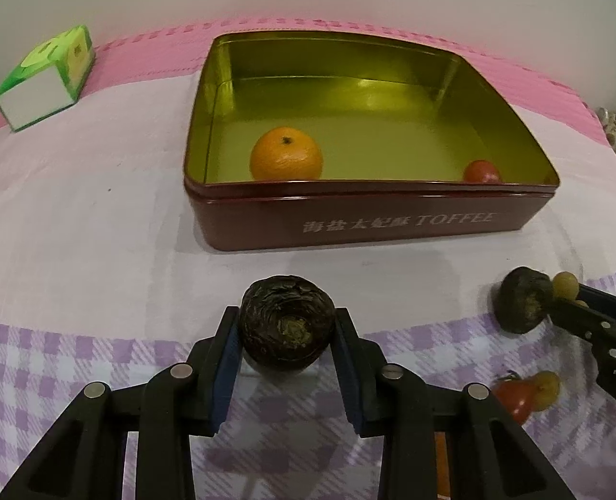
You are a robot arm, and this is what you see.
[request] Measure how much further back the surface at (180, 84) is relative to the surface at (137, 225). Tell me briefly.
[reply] The surface at (180, 84) is farther from the camera than the surface at (137, 225) by 7.3 cm.
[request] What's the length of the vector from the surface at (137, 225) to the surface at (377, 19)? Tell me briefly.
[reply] The 3D distance between the surface at (137, 225) and the surface at (377, 19) comes to 42.4 cm.
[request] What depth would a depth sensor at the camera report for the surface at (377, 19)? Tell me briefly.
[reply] The surface at (377, 19) lies at roughly 33.1 cm from the camera.
